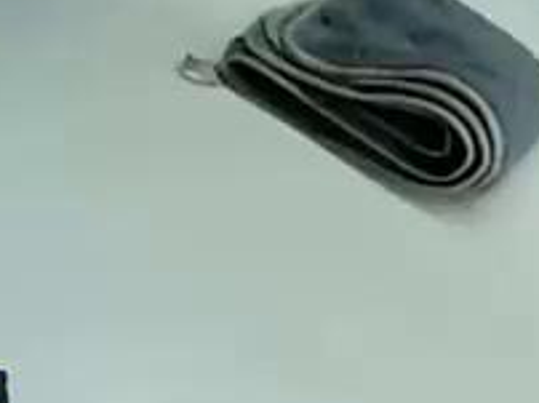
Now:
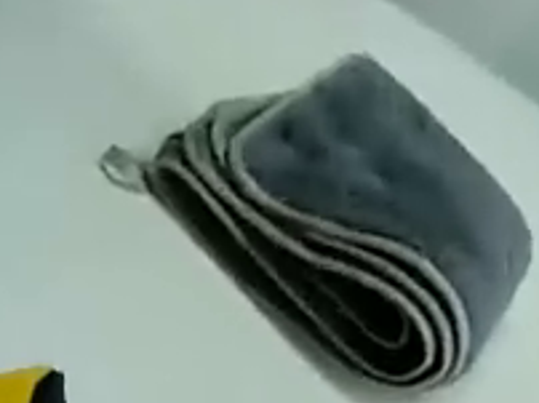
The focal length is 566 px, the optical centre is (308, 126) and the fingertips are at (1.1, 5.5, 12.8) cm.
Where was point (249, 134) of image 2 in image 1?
[296, 25]
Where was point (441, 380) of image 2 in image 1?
[484, 178]
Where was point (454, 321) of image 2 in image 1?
[487, 125]
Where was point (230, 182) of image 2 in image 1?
[287, 58]
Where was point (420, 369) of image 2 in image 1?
[464, 167]
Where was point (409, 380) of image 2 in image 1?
[455, 178]
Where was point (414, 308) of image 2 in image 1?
[453, 116]
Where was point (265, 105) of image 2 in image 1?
[305, 5]
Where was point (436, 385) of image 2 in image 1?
[483, 187]
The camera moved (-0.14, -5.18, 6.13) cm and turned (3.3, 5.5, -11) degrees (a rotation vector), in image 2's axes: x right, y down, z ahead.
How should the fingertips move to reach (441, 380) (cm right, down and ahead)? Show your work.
In image 1: (484, 178)
Lens distortion: too large to triangulate
Estimated depth ≈ 22.1 cm
Right of the camera ≈ 5.7 cm
Down from the camera ≈ 10.9 cm
From the fingertips = (right, down, depth) − fingertips = (5.7, 10.9, 22.1) − (1.1, 5.5, 12.8) = (4.6, 5.4, 9.3) cm
Would closing now pinch that exact spot? no
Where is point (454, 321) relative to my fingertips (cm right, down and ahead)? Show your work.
In image 1: (487, 125)
Lens distortion: too large to triangulate
Estimated depth ≈ 22.0 cm
Right of the camera ≈ 6.1 cm
Down from the camera ≈ 8.1 cm
From the fingertips = (right, down, depth) − fingertips = (6.1, 8.1, 22.0) − (1.1, 5.5, 12.8) = (5.0, 2.6, 9.2) cm
Would closing now pinch that exact spot? no
